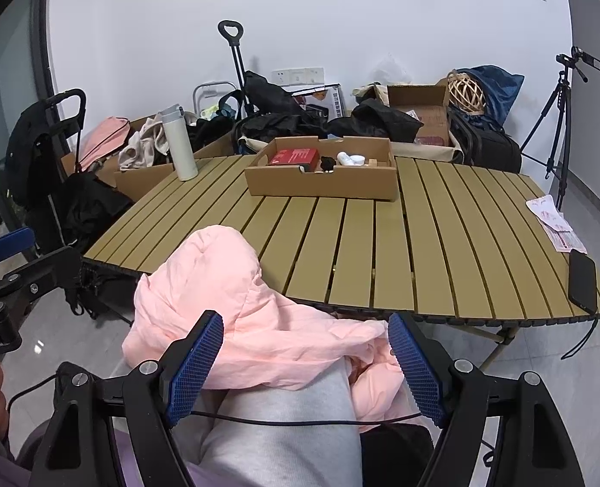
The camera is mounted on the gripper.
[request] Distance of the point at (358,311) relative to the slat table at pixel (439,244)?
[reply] I get 19.5 cm.
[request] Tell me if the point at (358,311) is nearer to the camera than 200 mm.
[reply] No.
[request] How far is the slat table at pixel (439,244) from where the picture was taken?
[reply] 39.8 cm or so.
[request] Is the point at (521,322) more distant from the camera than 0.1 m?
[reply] Yes.
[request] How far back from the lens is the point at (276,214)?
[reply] It's roughly 51.4 cm from the lens.
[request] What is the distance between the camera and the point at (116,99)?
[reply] It's 129.9 cm away.
